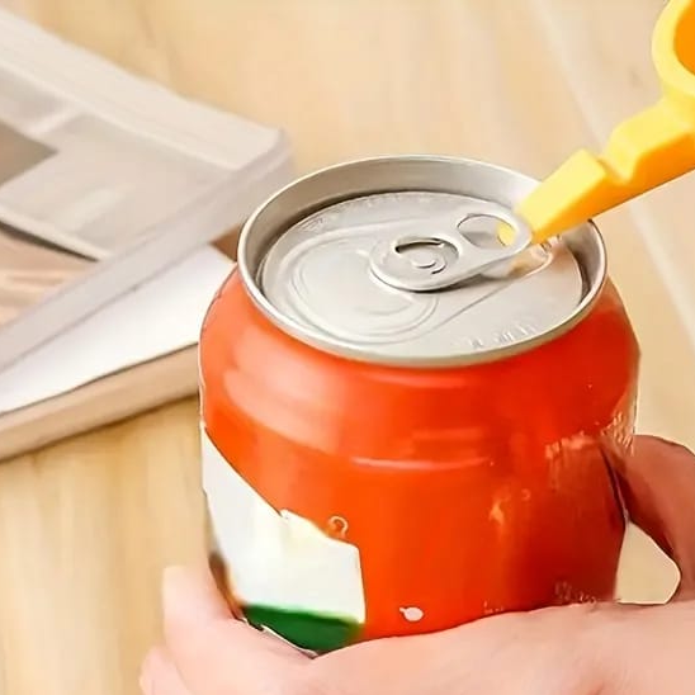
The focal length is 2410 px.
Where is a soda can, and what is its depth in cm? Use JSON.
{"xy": [409, 411], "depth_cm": 34.3}
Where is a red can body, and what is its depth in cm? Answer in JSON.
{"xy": [429, 466], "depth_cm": 34.4}
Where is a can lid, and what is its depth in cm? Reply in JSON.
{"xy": [395, 317], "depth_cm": 35.2}
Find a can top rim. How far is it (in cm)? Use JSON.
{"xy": [403, 180], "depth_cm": 38.0}
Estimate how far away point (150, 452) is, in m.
0.482
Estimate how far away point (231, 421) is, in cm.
36.0
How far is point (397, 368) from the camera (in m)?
0.343
